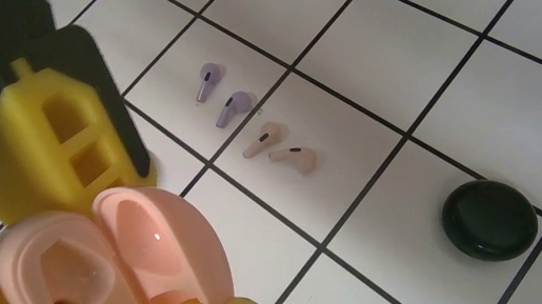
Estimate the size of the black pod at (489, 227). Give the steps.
Real size ≈ 4.9 cm
Edge pixels: (489, 180), (489, 261)
Size in the image = 261 - 180 = 81 px
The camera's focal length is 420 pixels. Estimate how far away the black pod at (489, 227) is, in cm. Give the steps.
Distance = focal length × real size / size in the image = 420 × 4.9 / 81 = 25.4 cm
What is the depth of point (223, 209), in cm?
29.5
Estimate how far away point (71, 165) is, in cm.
9.0
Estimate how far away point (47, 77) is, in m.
0.087
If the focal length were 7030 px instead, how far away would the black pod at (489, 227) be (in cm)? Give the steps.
Distance = focal length × real size / size in the image = 7030 × 4.9 / 81 = 425.3 cm
